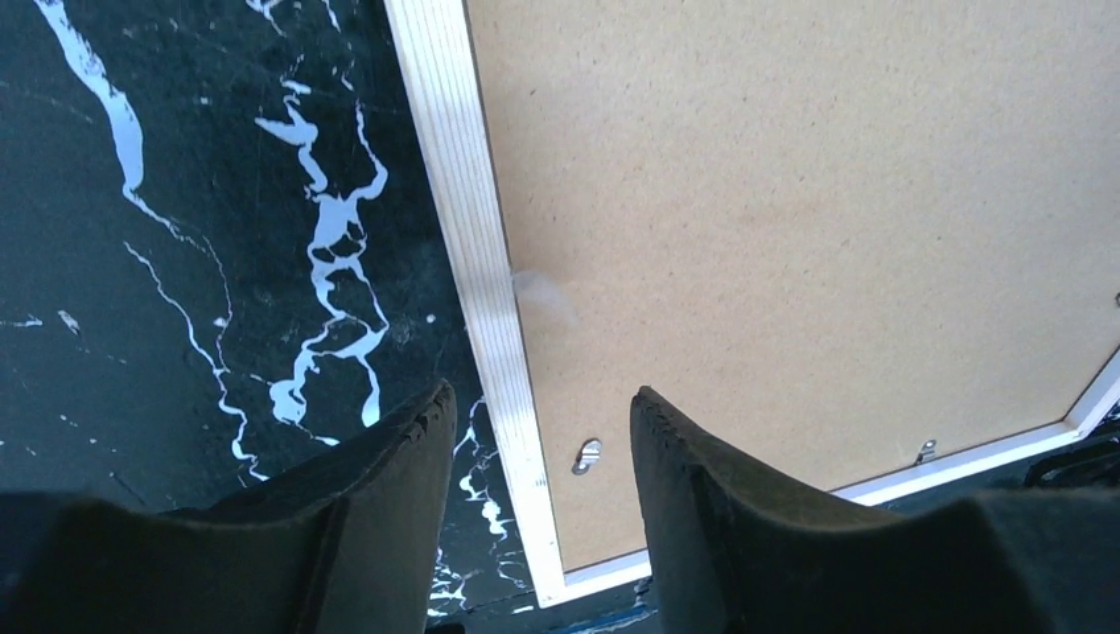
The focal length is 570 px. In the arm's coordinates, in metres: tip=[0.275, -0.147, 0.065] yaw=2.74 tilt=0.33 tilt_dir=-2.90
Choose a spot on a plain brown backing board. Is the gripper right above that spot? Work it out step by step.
Plain brown backing board: at (810, 184)
Going straight down, the gripper lands at: (515, 319)
Error right in the picture ≈ 0.096 m
Error up in the picture ≈ 0.030 m
Picture right, in the arm's axes = (cos(yaw), sin(yaw)) = (cos(2.74), sin(2.74)) = (-0.920, 0.391)
Picture up, in the arm's axes = (-sin(yaw), cos(yaw)) = (-0.391, -0.920)
Move = error right × picture right + error up × picture up = 0.096 × (-0.920, 0.391) + 0.030 × (-0.391, -0.920) = (-0.100, 0.010) m
Goal = tip + move = (0.275, -0.147) + (-0.100, 0.010) = (0.175, -0.137) m
Length of the move = √((-0.100)² + 0.010²) = 0.100 m
Lined up (within 0.02 m)? 0.100 ≥ 0.02, so no
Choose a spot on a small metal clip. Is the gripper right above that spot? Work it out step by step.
Small metal clip: at (593, 448)
Going straight down, the gripper lands at: (515, 319)
Error right in the picture ≈ 0.031 m
Error up in the picture ≈ -0.078 m
Picture right, in the arm's axes = (cos(yaw), sin(yaw)) = (cos(2.74), sin(2.74)) = (-0.920, 0.391)
Picture up, in the arm's axes = (-sin(yaw), cos(yaw)) = (-0.391, -0.920)
Move = error right × picture right + error up × picture up = 0.031 × (-0.920, 0.391) + (-0.078) × (-0.391, -0.920) = (0.002, 0.084) m
Goal = tip + move = (0.275, -0.147) + (0.002, 0.084) = (0.277, -0.063) m
Length of the move = √(0.002² + 0.084²) = 0.084 m
Lined up (within 0.02 m)? 0.084 ≥ 0.02, so no
